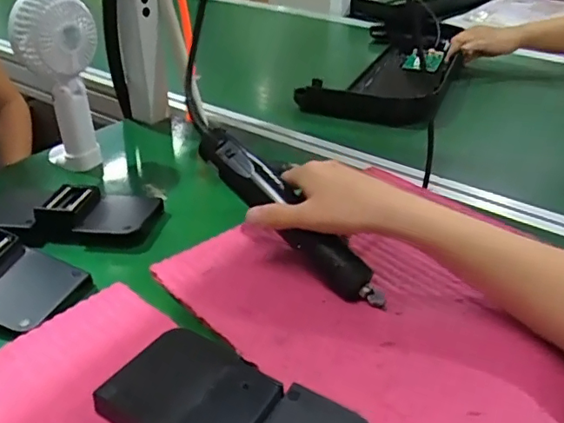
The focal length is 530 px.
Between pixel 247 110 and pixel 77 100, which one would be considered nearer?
pixel 77 100

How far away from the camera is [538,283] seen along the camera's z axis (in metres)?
0.385

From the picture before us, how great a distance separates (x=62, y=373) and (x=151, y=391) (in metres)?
0.085

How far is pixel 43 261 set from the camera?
0.451 metres

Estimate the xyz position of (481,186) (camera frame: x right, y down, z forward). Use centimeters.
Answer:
(22.6, -2.8, 59.9)

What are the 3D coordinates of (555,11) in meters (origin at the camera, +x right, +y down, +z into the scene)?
(0.717, -0.524, 1.393)

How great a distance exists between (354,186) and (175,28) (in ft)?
1.373

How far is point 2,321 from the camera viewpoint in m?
0.410

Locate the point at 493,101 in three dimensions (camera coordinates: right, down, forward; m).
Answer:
(0.334, -0.174, 0.840)

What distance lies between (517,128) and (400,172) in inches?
13.11

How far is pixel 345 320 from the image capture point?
0.416 m

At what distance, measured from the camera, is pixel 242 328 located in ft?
1.342

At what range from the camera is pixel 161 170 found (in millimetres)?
663

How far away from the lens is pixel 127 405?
0.323 meters

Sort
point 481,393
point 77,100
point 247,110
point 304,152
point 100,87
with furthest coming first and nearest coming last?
point 247,110 → point 100,87 → point 304,152 → point 77,100 → point 481,393

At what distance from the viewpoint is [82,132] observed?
2.042 feet

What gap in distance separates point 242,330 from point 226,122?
422 millimetres

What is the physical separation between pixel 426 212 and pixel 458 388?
0.419 feet

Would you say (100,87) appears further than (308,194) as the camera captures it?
Yes

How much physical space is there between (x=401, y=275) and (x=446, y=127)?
44.8 centimetres

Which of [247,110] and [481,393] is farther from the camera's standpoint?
[247,110]

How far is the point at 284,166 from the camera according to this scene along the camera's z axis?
619 millimetres

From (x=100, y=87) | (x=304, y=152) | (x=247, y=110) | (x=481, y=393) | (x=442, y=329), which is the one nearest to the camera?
(x=481, y=393)
